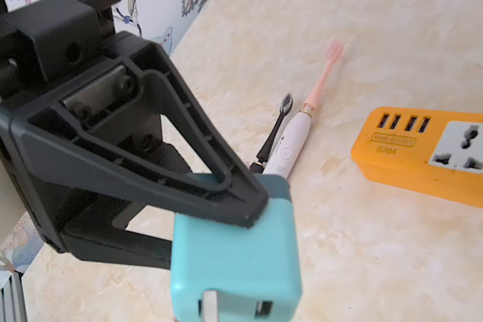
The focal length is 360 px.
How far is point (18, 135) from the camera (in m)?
0.109
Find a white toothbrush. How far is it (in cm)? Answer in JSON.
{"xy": [297, 128], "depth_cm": 36.4}
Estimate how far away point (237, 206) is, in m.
0.111
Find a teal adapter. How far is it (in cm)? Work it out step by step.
Pixel: (236, 261)
Endpoints: (172, 250), (297, 250)
Apparent span = 297 - 172 = 125 px
Physical span ~ 3.8 cm
Distance from the camera = focal length * physical span / apparent span = 360 * 3.8 / 125 = 10.9 cm
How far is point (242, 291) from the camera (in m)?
0.104
